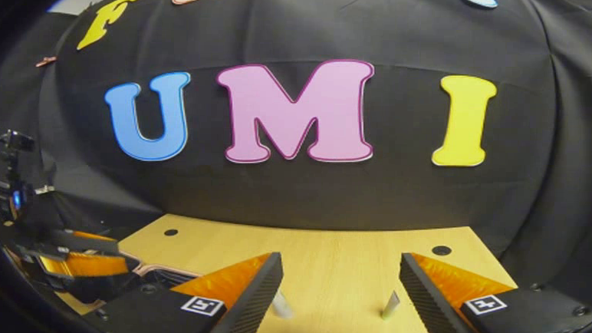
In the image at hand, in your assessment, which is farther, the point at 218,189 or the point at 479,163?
the point at 218,189

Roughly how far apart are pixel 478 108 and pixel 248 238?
80.1cm

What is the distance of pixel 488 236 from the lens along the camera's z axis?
56.8cm

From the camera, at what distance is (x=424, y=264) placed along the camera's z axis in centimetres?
11.0

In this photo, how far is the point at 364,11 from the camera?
16.32 inches

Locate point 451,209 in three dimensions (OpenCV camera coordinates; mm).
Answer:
(457, 145, 567)

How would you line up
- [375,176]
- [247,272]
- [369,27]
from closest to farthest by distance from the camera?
[247,272] → [369,27] → [375,176]

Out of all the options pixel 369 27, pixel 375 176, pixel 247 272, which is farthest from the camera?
pixel 375 176

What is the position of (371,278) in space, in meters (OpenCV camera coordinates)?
(0.173, 0.310, 0.480)

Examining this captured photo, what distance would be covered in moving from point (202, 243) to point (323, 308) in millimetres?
462

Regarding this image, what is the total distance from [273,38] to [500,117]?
64.2 cm

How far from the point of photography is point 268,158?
605 mm

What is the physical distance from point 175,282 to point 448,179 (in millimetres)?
784

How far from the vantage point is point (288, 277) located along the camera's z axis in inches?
20.43

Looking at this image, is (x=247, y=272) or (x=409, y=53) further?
(x=409, y=53)

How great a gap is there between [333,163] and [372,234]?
11.76 inches

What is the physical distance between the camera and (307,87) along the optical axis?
20.19 inches

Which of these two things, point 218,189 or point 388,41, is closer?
point 388,41

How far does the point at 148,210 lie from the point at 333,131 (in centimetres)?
80.6

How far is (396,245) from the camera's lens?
595 millimetres

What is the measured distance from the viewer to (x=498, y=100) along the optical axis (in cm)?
40.8

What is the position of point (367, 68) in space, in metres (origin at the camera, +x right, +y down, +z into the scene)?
(0.154, -0.258, 0.469)

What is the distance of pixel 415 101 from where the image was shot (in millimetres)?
476
